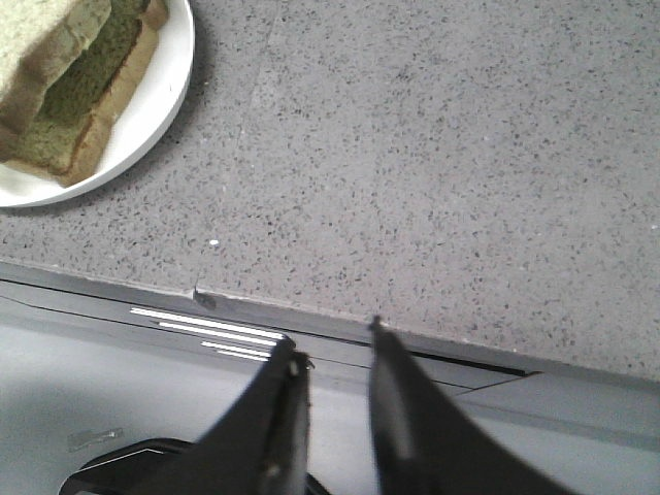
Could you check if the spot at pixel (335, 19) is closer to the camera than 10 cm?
No.
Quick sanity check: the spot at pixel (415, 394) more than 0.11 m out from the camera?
No.
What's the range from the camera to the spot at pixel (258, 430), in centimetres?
7.6 cm.
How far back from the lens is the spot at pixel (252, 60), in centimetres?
30.5 cm.
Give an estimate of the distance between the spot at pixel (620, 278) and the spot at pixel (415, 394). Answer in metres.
0.206 m.
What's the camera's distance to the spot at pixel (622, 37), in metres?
0.294 m.
